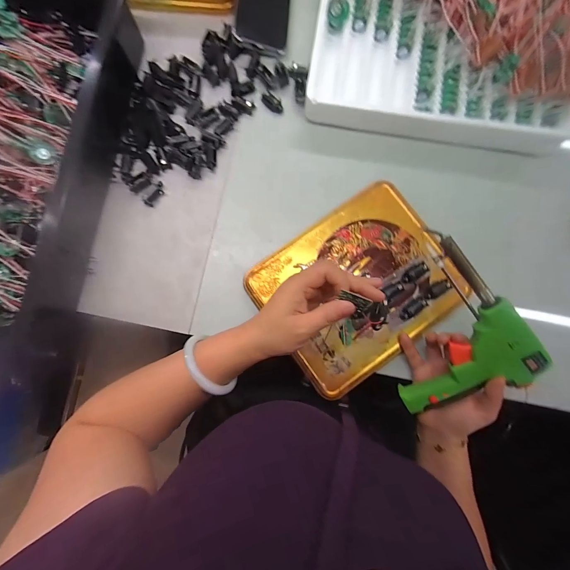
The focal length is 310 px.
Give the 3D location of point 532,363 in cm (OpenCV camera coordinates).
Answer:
(24.0, 7.6, 29.9)

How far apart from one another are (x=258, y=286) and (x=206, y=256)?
0.082m

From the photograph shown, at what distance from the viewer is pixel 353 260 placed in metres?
0.395

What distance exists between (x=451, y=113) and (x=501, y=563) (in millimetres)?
782

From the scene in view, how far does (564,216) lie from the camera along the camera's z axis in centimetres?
45.6

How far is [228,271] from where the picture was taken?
1.343 ft

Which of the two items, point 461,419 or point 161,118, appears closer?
point 461,419

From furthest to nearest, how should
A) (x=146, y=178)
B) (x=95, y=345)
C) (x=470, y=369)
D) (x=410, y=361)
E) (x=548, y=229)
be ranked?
(x=95, y=345) > (x=548, y=229) > (x=146, y=178) > (x=410, y=361) > (x=470, y=369)

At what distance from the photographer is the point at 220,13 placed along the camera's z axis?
43.8cm

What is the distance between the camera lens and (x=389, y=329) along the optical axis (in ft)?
1.245

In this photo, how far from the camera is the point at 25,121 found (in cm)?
39.5

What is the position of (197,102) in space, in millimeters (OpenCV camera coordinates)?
(-122, -254, 427)

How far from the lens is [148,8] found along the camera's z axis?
16.75 inches

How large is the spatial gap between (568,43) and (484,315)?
0.368 metres

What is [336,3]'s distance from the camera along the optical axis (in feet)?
1.335

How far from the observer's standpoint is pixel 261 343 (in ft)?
0.905

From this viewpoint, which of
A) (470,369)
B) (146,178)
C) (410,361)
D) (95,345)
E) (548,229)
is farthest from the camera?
(95,345)

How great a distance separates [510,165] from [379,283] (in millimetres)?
423

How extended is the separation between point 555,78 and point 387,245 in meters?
0.288

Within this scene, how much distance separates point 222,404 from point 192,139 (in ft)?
1.211

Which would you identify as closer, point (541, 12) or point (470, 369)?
point (470, 369)

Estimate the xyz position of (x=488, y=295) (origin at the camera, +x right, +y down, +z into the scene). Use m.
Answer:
(0.200, 0.010, 0.302)
